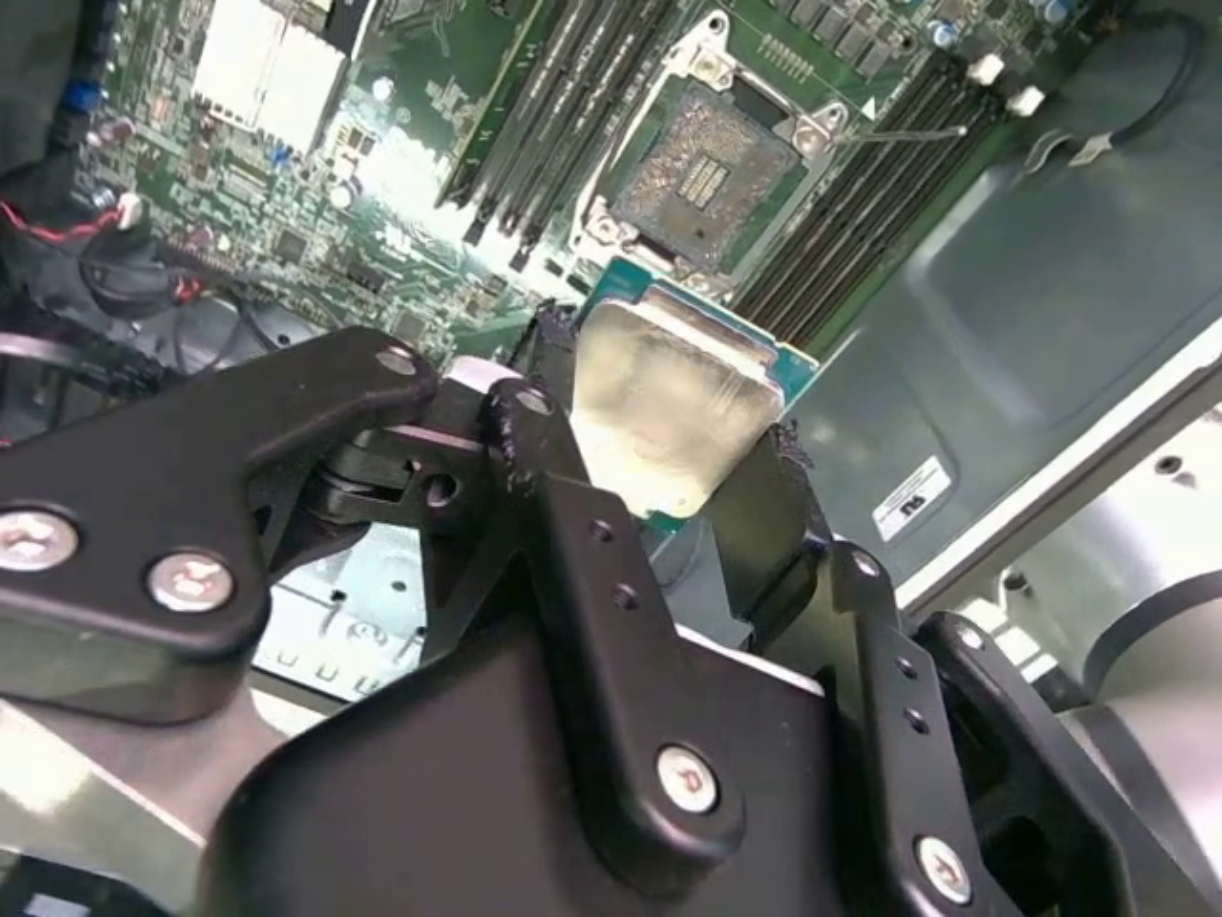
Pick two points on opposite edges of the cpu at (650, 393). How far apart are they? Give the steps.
True span ≈ 4.0 cm
Edge pixels: (574, 349), (748, 450)
Span in pixels = √((748 − 574)² + (450 − 349)²) = 201 px
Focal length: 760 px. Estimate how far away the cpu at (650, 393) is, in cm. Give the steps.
Depth = focal length × true span / span in pixels = 760 × 4.0 / 201 = 15.1 cm
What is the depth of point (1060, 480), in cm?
19.7
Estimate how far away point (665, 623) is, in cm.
7.8
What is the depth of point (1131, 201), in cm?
22.8
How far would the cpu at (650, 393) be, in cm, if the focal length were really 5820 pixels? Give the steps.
Depth = focal length × true span / span in pixels = 5820 × 4.0 / 201 = 115.8 cm
